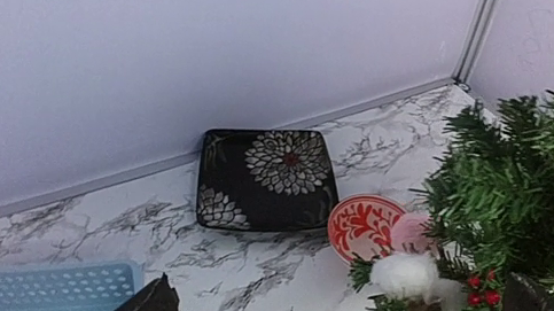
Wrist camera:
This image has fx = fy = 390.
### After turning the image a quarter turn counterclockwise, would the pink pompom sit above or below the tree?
below

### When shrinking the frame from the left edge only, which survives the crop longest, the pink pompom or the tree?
the tree

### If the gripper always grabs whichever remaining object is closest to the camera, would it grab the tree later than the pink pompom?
no

